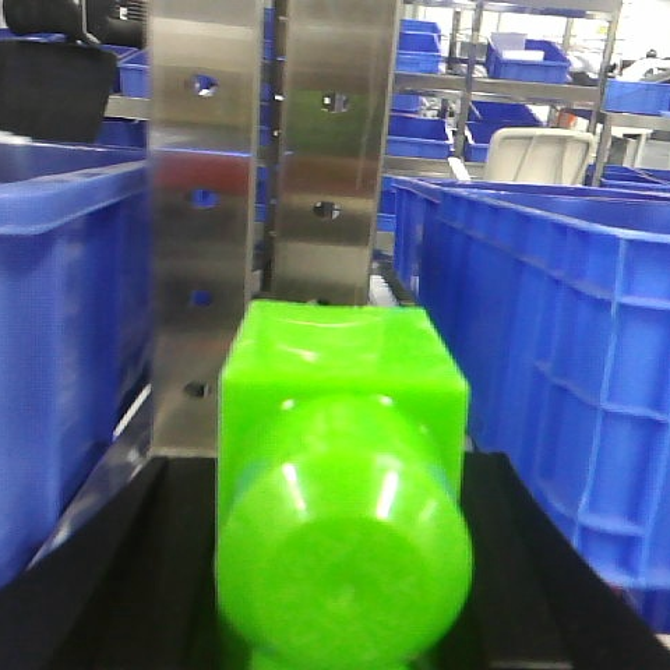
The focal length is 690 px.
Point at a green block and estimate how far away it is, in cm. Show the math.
Location: (339, 420)
Endpoints: (217, 485), (461, 485)
Size in pixels = 461 − 217 = 244 px
True size ≈ 3.2 cm
Distance = focal length × true size ÷ size in pixels = 690 × 3.2 ÷ 244 = 9.0 cm
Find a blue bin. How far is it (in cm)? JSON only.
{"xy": [612, 363], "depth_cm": 29.5}
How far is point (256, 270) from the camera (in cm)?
32.2
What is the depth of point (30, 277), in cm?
25.7
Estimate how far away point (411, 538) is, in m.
0.08
